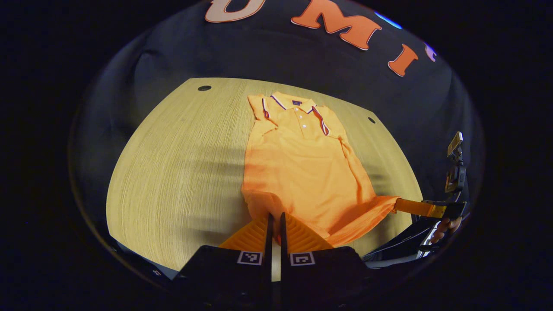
How far back from the lens is point (300, 60)?
a: 11.0 inches
b: 17.7 inches
b
How far away does point (272, 97) sit from the point where this was shot?
a: 18.0 inches
b: 8.8 inches
c: 4.3 inches
a
Give me the depth of the orange polo shirt at (302, 172).
a: 6.0 inches
b: 22.1 inches
c: 11.5 inches
d: 42.6 inches
c
the camera and point (167, 100) more than 30 inches apart?
a: Yes
b: No
b
How far is point (375, 245) from me, looking through this camera?
a: 24.4 inches
b: 11.6 inches
c: 8.0 inches
d: 16.8 inches
c
How far off is point (175, 148) from whoever took this picture?
a: 20.5 inches
b: 4.9 inches
c: 10.0 inches
d: 2.4 inches
c
distance camera point (224, 188)
a: 19.8 inches
b: 4.3 inches
c: 9.2 inches
d: 2.0 inches
c
So how far away from us is point (324, 230) in this picture?
a: 8.3 inches
b: 18.1 inches
c: 39.6 inches
d: 3.8 inches
a
